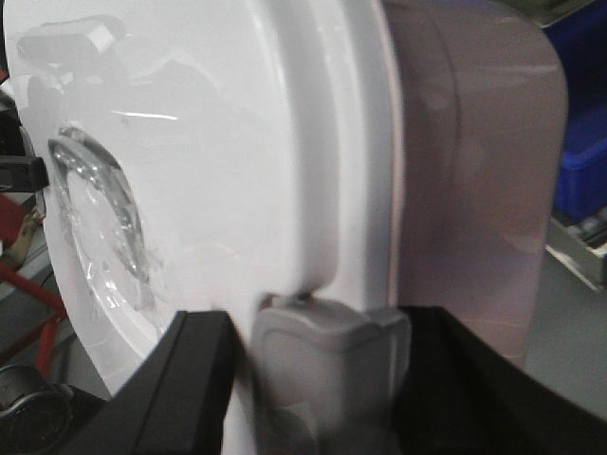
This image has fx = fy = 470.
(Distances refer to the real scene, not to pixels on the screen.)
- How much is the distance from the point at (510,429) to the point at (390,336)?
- 23 millimetres
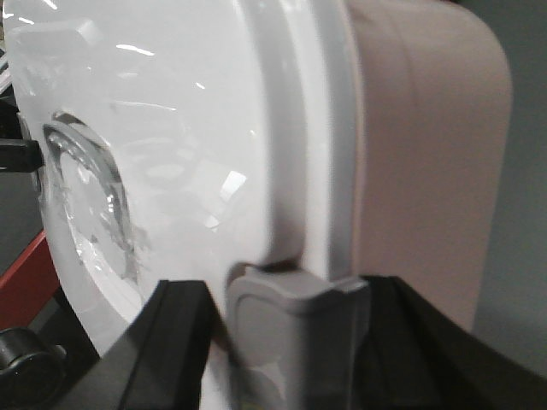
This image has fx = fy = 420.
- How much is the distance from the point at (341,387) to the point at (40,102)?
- 201 millimetres
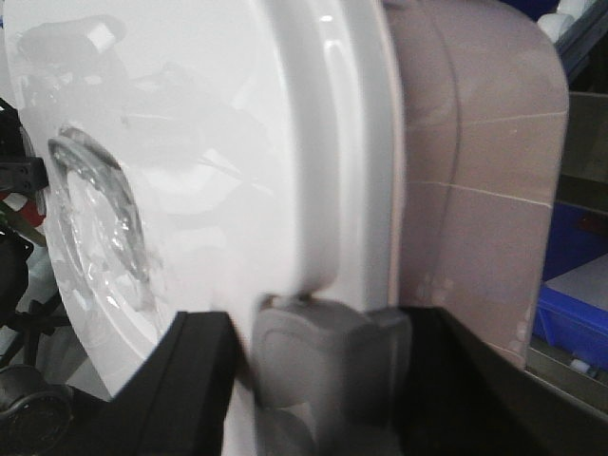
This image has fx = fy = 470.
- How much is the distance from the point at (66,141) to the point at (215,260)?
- 109 millimetres
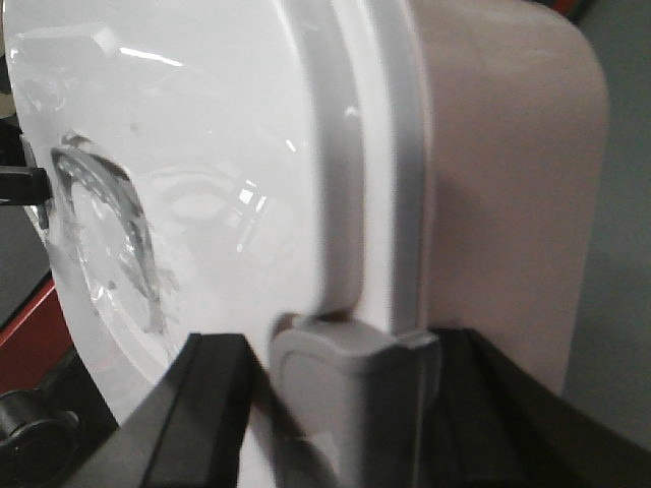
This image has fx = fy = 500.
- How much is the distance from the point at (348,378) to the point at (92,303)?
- 209 millimetres
